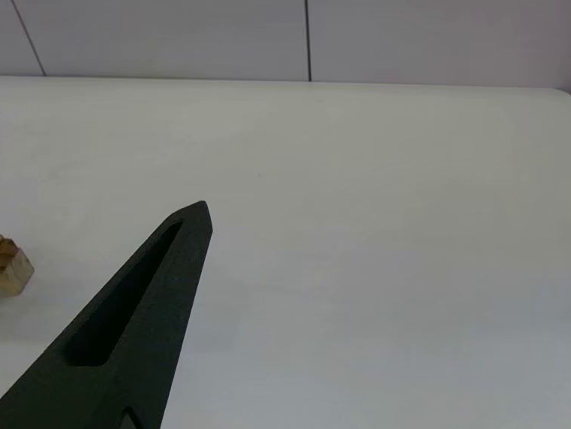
The picture puts point <289, 339> at a depth of 36.4 cm.
The distance from the camera to point <52, 418> comes out to 7.0 cm.
The estimated depth of point <175, 107> from the camera is 67.2 cm.
The distance between the lens and point <567, 283> is 37.8 cm.
